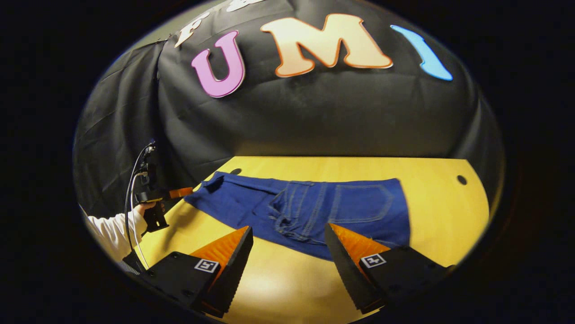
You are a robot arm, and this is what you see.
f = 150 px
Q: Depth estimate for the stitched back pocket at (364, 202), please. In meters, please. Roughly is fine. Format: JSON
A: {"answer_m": 0.27}
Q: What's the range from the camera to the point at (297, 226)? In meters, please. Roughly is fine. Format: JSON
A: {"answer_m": 0.26}
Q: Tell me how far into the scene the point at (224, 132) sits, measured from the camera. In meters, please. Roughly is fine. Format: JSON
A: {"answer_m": 0.61}
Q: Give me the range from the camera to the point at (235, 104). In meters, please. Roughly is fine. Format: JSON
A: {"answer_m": 0.50}
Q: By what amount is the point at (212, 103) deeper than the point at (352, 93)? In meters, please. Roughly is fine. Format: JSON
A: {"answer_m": 0.15}
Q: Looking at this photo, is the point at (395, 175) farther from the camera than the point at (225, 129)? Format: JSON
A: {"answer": false}
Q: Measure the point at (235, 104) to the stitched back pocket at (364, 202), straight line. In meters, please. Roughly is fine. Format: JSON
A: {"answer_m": 0.57}
